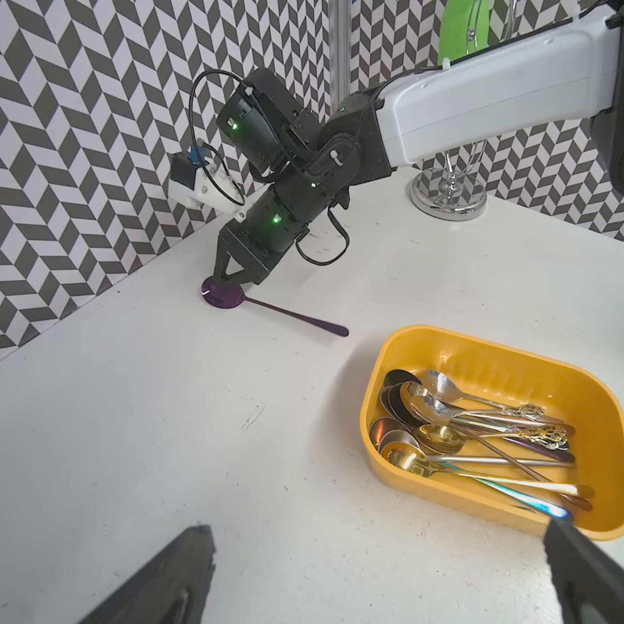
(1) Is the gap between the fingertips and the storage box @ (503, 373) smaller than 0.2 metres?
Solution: Nope.
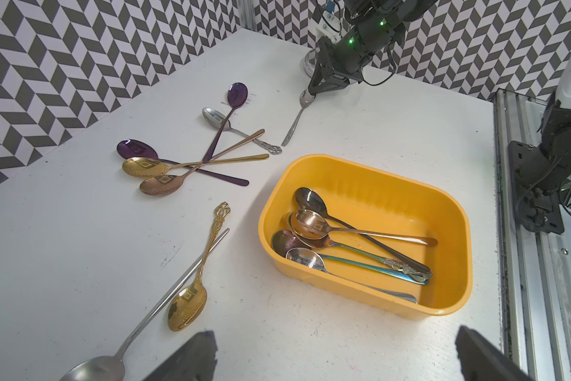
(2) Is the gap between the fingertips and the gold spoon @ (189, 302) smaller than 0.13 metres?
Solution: Nope.
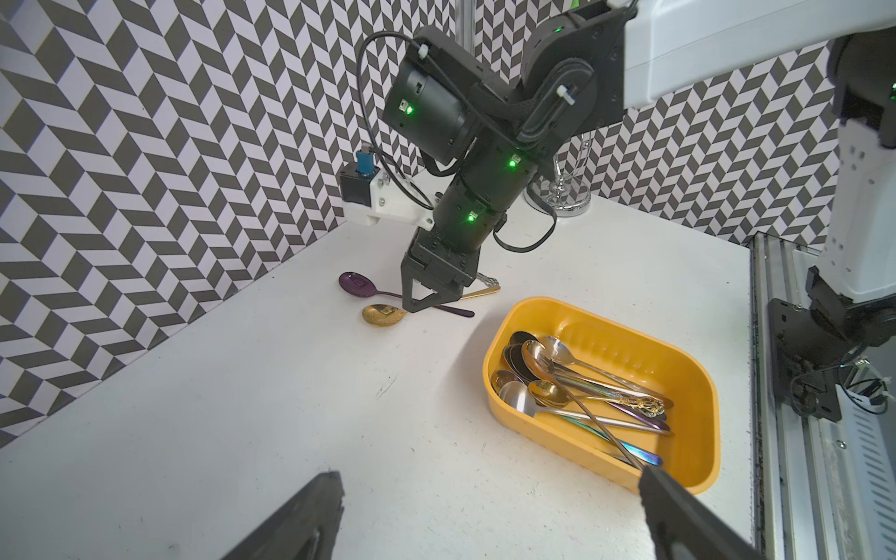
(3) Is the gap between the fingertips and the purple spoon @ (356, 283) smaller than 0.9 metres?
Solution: Yep.
